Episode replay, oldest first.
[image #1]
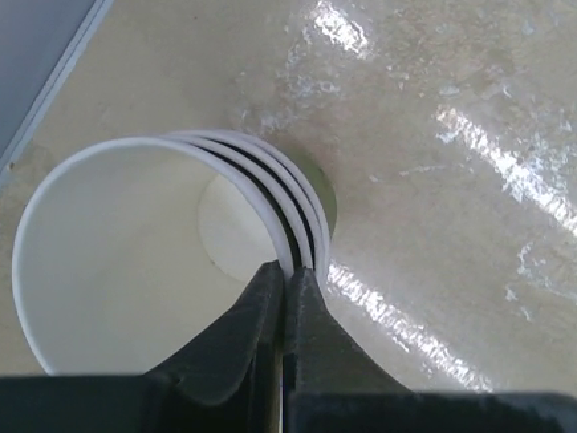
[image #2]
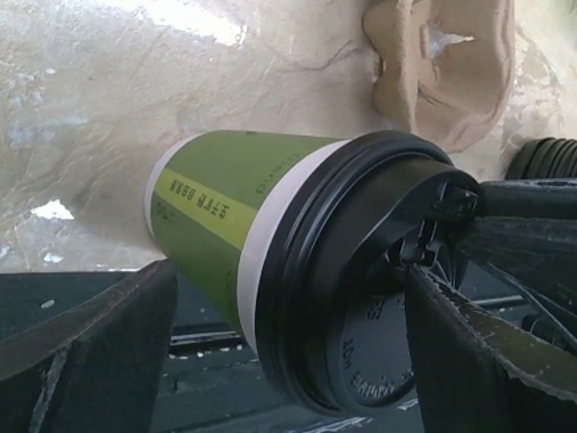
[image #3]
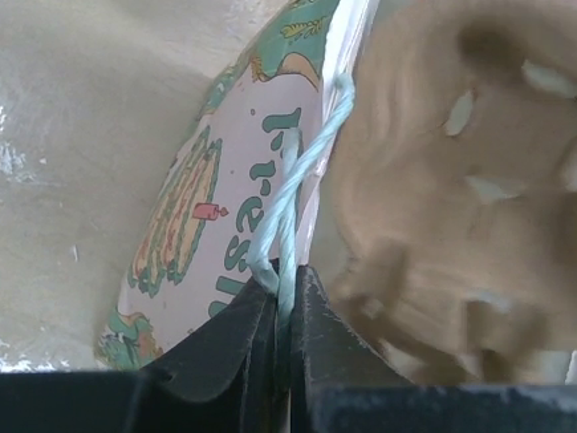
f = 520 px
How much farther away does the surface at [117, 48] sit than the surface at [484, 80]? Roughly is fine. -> The extra depth of the surface at [117, 48] over the surface at [484, 80] is 7 in.
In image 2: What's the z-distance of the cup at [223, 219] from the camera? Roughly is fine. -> As far as I can tell, the cup at [223, 219] is 6 in from the camera.
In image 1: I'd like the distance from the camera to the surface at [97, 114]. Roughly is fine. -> The camera sees the surface at [97, 114] at a depth of 14 in.
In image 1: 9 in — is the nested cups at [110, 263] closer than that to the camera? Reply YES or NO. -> YES
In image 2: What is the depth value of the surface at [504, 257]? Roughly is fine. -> The surface at [504, 257] sits 6 in from the camera.
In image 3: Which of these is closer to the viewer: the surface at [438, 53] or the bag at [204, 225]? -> Comparing the surface at [438, 53] and the bag at [204, 225], the smaller distance from the camera belongs to the surface at [438, 53].
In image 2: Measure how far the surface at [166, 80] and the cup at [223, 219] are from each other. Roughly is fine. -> A string stretched from the surface at [166, 80] to the cup at [223, 219] would measure 4 in.
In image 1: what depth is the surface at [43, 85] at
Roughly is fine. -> The distance between the lens and the surface at [43, 85] is 14 in.
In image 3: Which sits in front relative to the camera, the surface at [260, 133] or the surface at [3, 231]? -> Of the surface at [260, 133] and the surface at [3, 231], the camera is closer to the surface at [260, 133].
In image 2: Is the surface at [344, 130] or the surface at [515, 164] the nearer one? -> Comparing how far the surface at [344, 130] and the surface at [515, 164] are from the camera, the nearer is the surface at [344, 130].
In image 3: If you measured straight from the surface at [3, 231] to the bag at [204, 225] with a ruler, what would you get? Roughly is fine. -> The straight-line distance between the surface at [3, 231] and the bag at [204, 225] is 7 in.
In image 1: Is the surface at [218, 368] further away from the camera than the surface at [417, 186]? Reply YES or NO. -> NO
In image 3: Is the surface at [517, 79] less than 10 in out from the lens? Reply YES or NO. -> YES
